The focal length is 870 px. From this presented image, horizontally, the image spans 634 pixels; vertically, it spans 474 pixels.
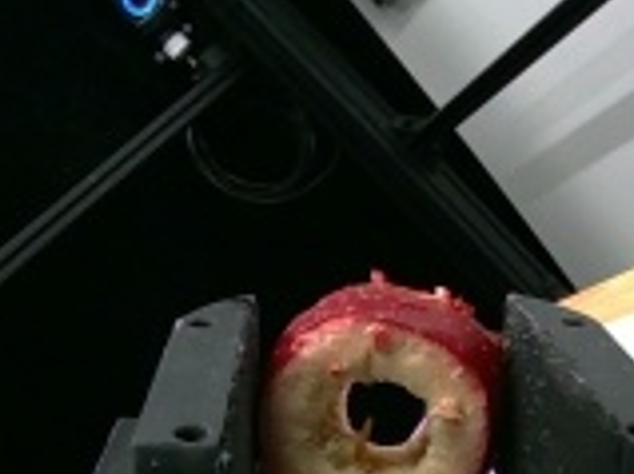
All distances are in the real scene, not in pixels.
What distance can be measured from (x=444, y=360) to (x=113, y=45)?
4.554 feet

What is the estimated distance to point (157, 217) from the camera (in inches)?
53.22

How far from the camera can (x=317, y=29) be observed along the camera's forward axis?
1.440 metres

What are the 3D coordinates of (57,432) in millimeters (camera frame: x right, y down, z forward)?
(-362, 274, 1191)

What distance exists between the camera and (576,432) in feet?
0.251

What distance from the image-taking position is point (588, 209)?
165.0 cm

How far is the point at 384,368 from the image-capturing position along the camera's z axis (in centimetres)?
8.2

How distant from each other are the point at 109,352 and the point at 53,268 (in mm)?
145

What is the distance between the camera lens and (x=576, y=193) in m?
1.643

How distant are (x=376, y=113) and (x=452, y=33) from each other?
0.803 feet

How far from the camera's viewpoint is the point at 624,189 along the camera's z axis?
5.184 ft

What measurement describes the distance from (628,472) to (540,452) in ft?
0.058

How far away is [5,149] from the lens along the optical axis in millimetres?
1273

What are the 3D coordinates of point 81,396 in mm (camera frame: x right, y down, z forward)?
(-335, 229, 1219)

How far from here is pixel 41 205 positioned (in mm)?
1274

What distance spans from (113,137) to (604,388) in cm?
133.4

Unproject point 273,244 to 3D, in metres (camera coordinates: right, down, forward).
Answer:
(-0.072, 0.016, 1.433)
